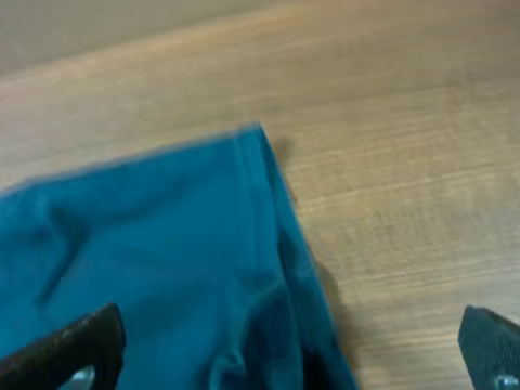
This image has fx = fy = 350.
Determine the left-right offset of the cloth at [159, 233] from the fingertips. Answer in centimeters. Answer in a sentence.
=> Seen from the wrist camera, the cloth at [159, 233] is offset from the fingertips by 7.9 cm to the left.
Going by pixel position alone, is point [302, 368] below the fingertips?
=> Yes.
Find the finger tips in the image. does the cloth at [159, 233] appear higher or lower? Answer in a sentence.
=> In the image, the cloth at [159, 233] appears higher than the finger tips.
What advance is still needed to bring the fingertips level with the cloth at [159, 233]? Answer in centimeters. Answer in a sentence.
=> Looking down the gripper's axis, the fingertips are behind the cloth at [159, 233] by 9.7 cm.
